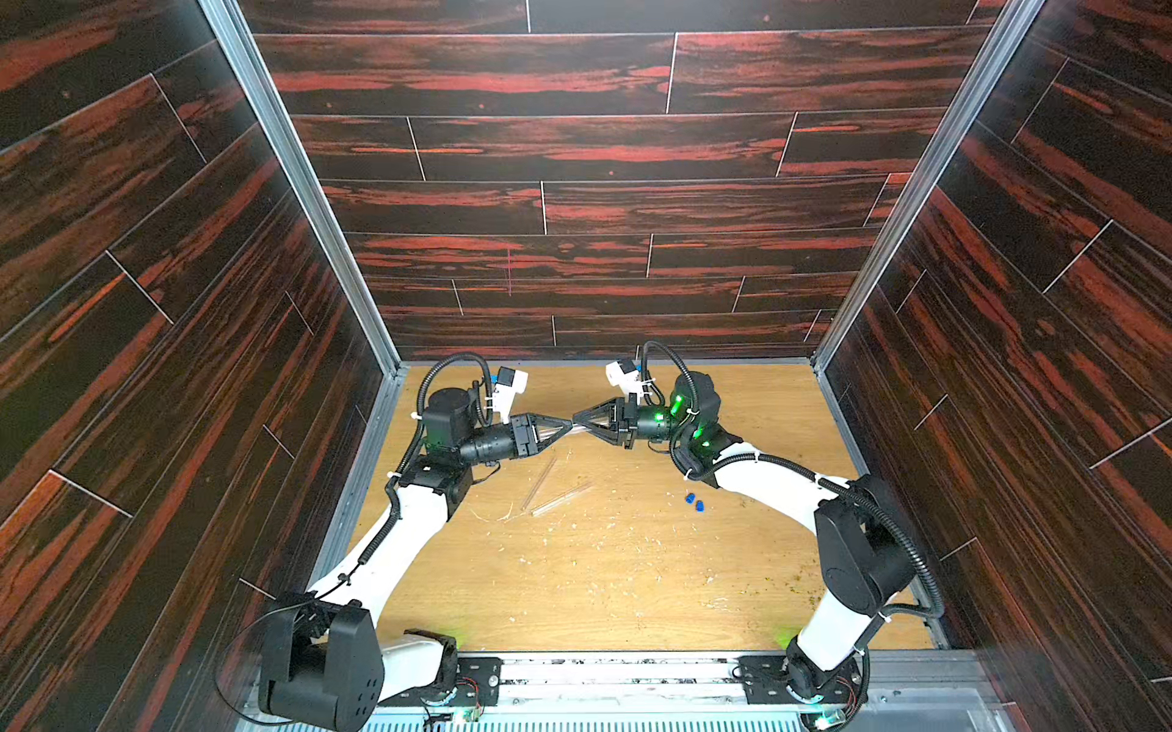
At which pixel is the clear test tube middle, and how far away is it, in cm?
(550, 466), 101.0 cm
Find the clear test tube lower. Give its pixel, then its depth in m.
(585, 489), 0.978 m
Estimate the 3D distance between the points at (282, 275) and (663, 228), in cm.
73.9
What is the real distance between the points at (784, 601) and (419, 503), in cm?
68.9
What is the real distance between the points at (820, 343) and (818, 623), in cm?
82.0
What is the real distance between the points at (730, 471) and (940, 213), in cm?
68.2
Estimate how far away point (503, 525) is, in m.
0.93
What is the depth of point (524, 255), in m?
0.98
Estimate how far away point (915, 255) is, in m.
0.90
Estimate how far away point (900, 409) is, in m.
0.94
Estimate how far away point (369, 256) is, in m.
1.00
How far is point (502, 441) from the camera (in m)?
0.67
